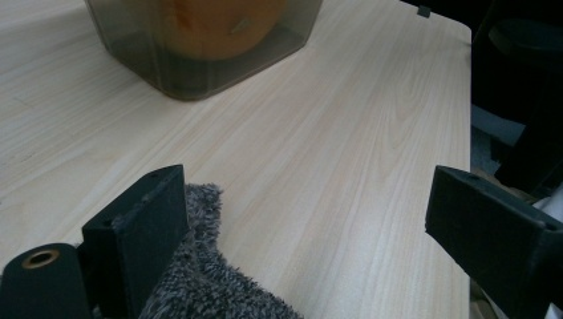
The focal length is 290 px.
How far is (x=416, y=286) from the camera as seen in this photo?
170mm

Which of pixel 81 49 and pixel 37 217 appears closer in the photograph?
pixel 37 217

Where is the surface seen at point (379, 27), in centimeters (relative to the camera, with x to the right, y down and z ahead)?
(14.1, -19.2, 41.5)

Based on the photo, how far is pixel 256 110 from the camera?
9.81 inches

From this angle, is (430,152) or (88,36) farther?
(88,36)

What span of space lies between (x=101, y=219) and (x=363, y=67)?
1.058ft

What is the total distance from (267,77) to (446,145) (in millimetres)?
181

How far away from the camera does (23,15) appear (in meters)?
0.28

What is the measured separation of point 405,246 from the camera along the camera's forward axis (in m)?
0.19

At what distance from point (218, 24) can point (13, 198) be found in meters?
0.17

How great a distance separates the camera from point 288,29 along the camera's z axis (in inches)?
11.35

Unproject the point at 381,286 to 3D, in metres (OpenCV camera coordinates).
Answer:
(0.058, 0.074, 0.167)

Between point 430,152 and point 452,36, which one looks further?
point 452,36

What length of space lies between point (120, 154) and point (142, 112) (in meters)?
0.04

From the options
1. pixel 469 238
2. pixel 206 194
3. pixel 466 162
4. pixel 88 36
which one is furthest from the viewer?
pixel 88 36

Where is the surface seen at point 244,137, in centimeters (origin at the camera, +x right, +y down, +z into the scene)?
(-2.9, -1.7, 22.5)

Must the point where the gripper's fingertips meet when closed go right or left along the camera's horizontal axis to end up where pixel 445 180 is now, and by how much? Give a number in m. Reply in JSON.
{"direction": "right", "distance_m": 0.035}

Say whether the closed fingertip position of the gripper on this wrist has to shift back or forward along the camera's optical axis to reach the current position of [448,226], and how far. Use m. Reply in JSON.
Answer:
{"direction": "back", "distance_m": 0.036}

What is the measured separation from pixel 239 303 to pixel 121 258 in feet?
0.24

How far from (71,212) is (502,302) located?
0.20 m

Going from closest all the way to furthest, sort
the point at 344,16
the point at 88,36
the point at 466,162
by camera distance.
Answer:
the point at 466,162 < the point at 88,36 < the point at 344,16

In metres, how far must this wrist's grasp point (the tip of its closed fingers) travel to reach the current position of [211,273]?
0.07

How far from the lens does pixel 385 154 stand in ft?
0.79

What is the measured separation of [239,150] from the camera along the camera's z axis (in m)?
0.22

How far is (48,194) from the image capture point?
16.8 centimetres

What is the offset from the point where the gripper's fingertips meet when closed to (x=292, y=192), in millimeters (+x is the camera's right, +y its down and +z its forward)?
(-2, 15, 86)

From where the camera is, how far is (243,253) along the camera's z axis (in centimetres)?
16.5
